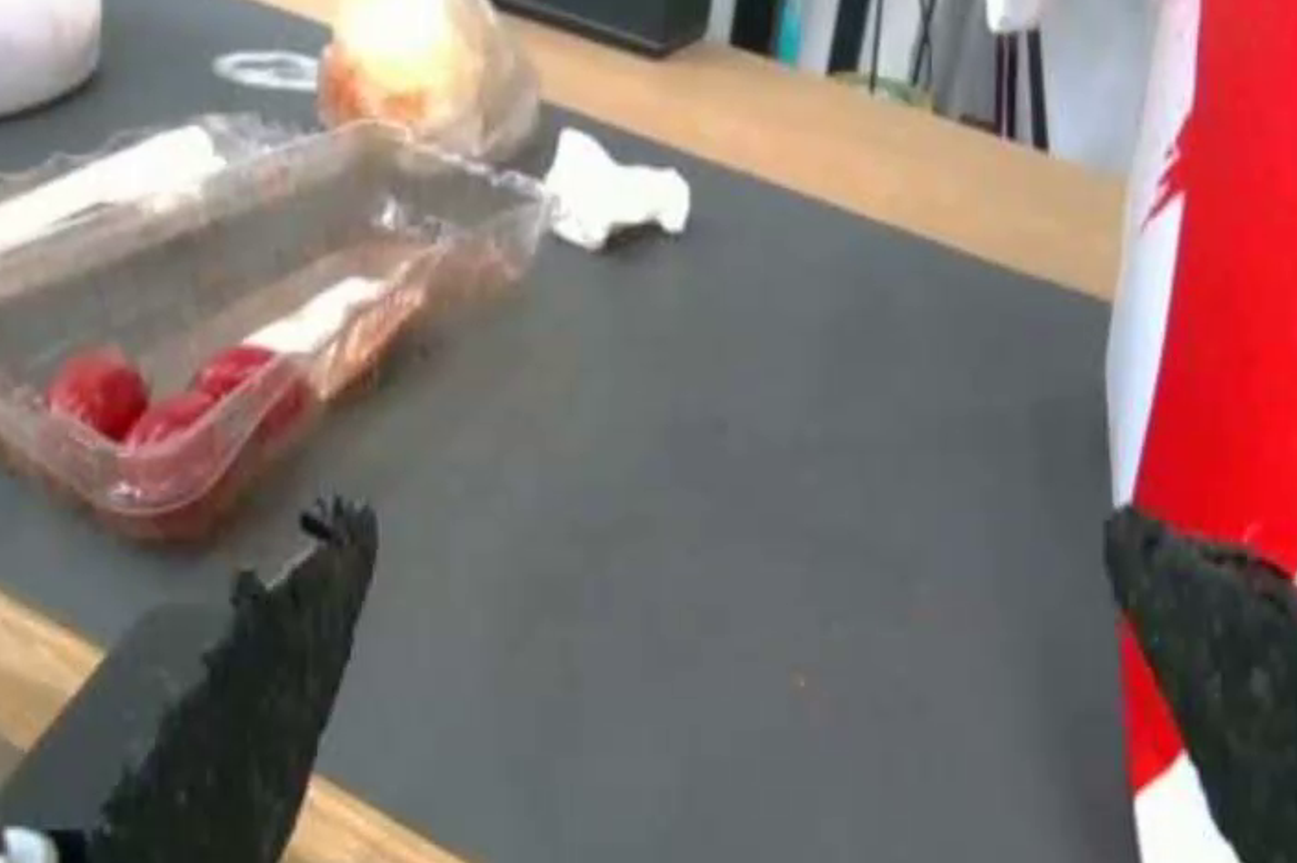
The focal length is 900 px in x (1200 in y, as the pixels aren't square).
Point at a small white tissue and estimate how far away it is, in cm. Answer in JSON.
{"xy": [600, 196], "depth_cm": 41.0}
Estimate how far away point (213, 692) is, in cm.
8.1
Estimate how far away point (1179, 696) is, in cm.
11.0
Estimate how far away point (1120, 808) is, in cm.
24.4
